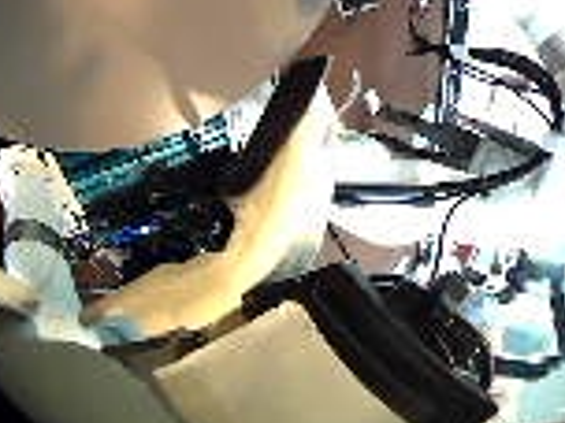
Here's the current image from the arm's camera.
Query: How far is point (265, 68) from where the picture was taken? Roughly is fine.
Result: about 46 cm
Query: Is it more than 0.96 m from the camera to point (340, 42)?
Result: yes
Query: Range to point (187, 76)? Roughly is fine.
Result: about 40 cm
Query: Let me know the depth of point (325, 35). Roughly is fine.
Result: about 144 cm
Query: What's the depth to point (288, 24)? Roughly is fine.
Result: about 43 cm
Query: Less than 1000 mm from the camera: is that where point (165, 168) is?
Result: yes
